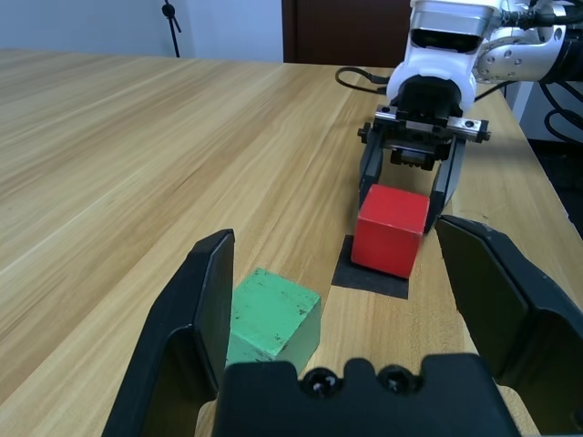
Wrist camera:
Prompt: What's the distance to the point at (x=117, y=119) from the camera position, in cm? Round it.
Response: 48 centimetres.

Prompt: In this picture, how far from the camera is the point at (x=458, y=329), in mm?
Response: 207 millimetres.

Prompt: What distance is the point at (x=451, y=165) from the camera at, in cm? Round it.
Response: 26 centimetres.

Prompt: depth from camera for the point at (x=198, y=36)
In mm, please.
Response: 2009 millimetres.

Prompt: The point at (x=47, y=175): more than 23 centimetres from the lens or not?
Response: Yes.

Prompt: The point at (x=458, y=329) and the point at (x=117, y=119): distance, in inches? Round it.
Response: 19 inches.

